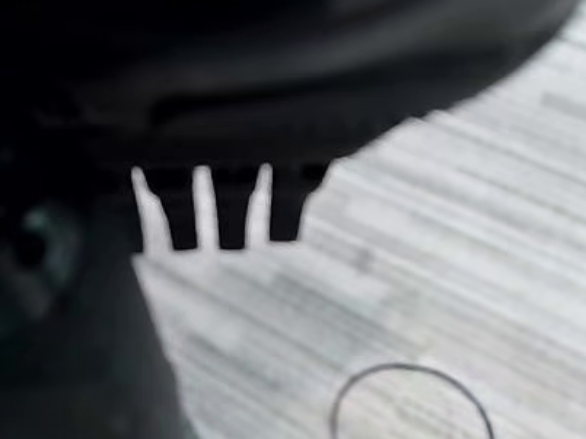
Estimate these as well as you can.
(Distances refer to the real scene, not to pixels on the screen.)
The distance of the spot at pixel (570, 164) from the spot at pixel (252, 353) is about 495mm.
A straight line from the spot at pixel (416, 29) to the spot at pixel (73, 272) would be 54mm long.
In the depth comparison of the spot at pixel (252, 353) and the spot at pixel (416, 29), the closer one is the spot at pixel (416, 29).
In camera coordinates, the spot at pixel (570, 164) has a depth of 658mm.
Between the spot at pixel (73, 272) and the spot at pixel (506, 140), the one that comes first in depth is the spot at pixel (73, 272).
The nearer to the camera, of the spot at pixel (416, 250) and the spot at pixel (107, 245), is the spot at pixel (107, 245).
